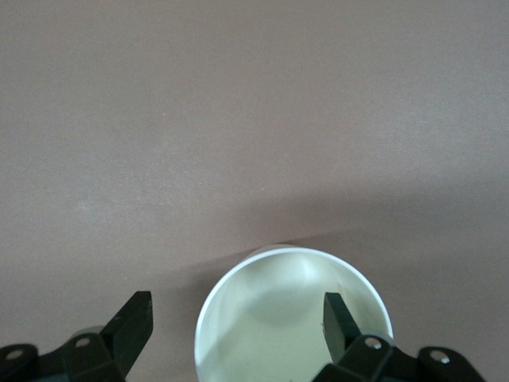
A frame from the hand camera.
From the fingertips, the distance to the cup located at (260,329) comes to 35 millimetres.
